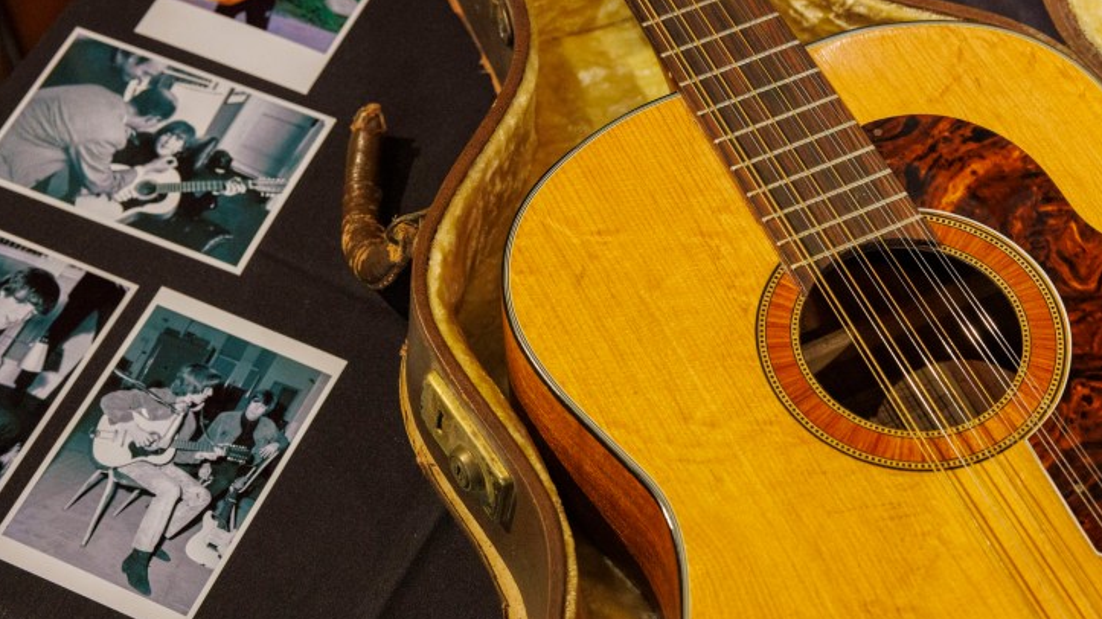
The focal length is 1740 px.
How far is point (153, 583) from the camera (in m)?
0.849
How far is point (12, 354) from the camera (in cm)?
89.8
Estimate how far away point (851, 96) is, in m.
0.821
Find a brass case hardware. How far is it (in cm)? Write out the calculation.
Location: (467, 452)
Edge pixels: (426, 374), (509, 526)
Size in the image = √((509 - 426)² + (526 - 374)²) = 173 px
Physical size ≈ 7.9 cm
Depth = focal length × physical size / size in the image = 1740 × 7.9 / 173 = 79.5 cm
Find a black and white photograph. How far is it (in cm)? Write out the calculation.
Location: (156, 148)
Edge pixels: (9, 118), (296, 179)
Size in the image = √((296 - 9)² + (179 - 118)²) = 293 px
Physical size ≈ 16.0 cm
Depth = focal length × physical size / size in the image = 1740 × 16.0 / 293 = 95.0 cm
